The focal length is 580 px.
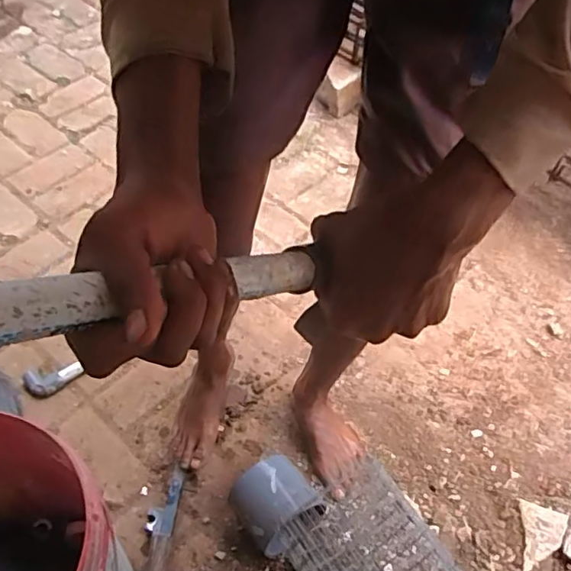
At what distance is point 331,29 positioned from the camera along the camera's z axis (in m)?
0.560

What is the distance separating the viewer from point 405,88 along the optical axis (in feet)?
1.787

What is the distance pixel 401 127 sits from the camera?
557mm

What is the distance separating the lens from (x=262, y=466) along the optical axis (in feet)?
2.872

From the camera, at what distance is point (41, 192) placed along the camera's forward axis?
140.0 cm

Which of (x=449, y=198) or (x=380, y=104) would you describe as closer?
(x=449, y=198)

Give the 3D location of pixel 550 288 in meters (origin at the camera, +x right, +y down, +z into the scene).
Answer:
(0.568, 0.018, 1.283)

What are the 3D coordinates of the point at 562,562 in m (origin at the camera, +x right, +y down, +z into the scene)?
(0.437, 0.440, 0.865)

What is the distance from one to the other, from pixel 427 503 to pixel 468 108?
0.750 m

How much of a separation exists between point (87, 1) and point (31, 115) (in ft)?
1.890

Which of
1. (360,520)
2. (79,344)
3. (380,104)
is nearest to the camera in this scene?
(79,344)

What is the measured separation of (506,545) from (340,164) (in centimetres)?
99.2

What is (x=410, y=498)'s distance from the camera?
94.7cm

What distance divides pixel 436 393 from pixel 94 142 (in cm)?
105.0

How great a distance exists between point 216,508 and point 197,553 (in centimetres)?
8.1

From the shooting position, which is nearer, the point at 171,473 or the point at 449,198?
the point at 449,198

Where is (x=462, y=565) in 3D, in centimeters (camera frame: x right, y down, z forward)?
(28.2, 44.8, 86.7)

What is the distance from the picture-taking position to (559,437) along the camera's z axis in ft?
3.364

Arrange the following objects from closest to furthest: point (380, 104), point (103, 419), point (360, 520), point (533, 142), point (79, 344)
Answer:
1. point (79, 344)
2. point (533, 142)
3. point (380, 104)
4. point (360, 520)
5. point (103, 419)

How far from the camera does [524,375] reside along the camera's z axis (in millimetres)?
1134

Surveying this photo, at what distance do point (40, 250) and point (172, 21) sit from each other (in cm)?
104.3

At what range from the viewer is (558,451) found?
100.4 centimetres

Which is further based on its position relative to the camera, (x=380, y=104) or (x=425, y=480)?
(x=425, y=480)
